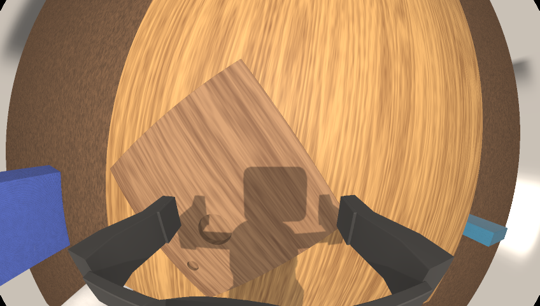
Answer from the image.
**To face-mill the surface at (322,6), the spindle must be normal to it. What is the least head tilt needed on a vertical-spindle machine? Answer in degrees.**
0 deg

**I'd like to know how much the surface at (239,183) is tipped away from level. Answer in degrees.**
0 deg

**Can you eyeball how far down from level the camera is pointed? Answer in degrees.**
86 deg

